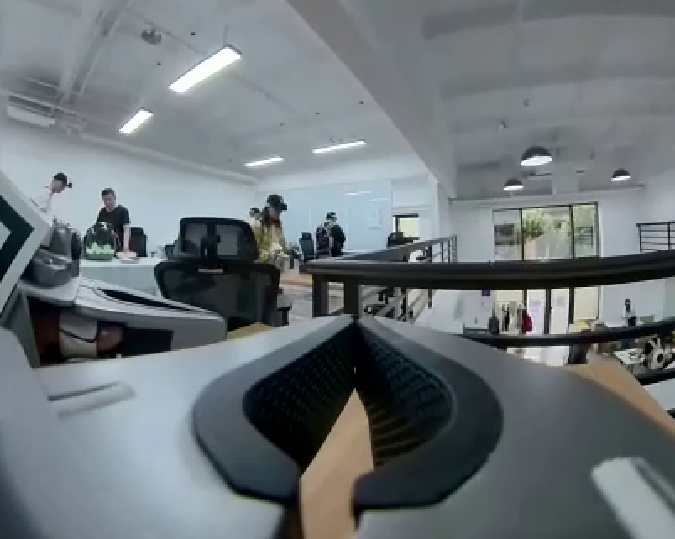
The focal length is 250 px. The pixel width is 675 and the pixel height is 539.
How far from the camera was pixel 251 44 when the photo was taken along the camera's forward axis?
101.53 inches

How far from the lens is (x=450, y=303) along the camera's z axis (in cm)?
386.1

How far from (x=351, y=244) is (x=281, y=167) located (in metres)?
2.974

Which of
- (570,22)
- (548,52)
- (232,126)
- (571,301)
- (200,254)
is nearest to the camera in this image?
(200,254)

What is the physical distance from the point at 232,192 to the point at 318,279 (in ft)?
22.727

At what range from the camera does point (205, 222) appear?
3.043 ft

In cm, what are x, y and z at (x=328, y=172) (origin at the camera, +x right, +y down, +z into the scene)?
(-26.6, -246.0, 613.7)

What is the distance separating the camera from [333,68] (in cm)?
319.6

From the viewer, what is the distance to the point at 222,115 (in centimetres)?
464.4

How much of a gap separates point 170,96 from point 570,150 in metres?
10.097

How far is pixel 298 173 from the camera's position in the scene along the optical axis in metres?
6.424

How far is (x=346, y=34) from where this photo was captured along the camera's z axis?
0.955 m

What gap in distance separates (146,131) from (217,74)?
10.776 ft

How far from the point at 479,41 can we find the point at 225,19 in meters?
3.485

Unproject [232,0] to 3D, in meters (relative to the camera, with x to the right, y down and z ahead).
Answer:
(-1.338, -2.938, 1.766)

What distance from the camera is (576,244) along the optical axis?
5.225 metres

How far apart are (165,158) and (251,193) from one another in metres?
2.599

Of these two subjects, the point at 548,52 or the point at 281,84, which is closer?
the point at 548,52

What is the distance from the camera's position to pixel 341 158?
5930 mm

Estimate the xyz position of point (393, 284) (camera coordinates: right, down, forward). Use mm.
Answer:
(188, 55, 858)

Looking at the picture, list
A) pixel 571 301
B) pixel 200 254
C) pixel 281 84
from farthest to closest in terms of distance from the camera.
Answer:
pixel 571 301, pixel 281 84, pixel 200 254

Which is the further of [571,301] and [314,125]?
[571,301]

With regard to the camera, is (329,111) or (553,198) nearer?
(329,111)
